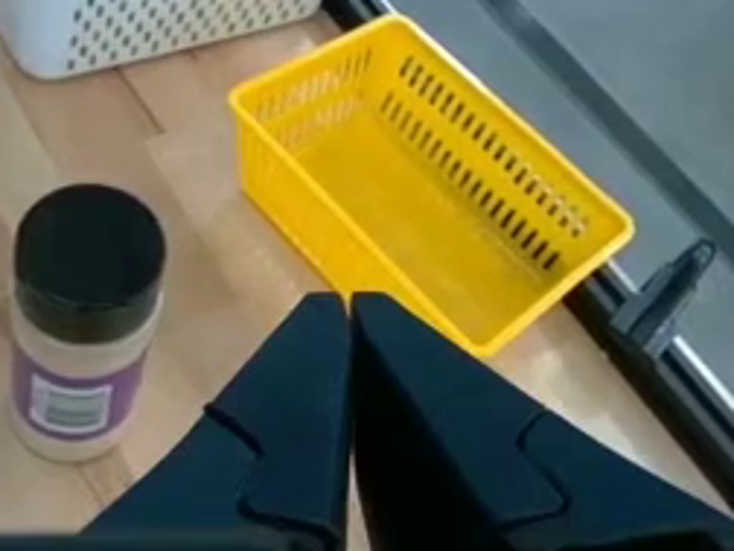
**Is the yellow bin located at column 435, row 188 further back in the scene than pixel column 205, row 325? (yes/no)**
Yes

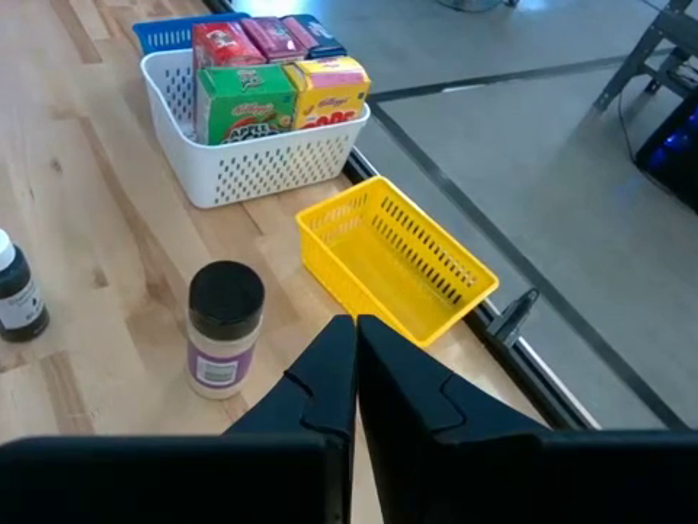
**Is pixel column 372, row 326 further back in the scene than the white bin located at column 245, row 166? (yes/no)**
No

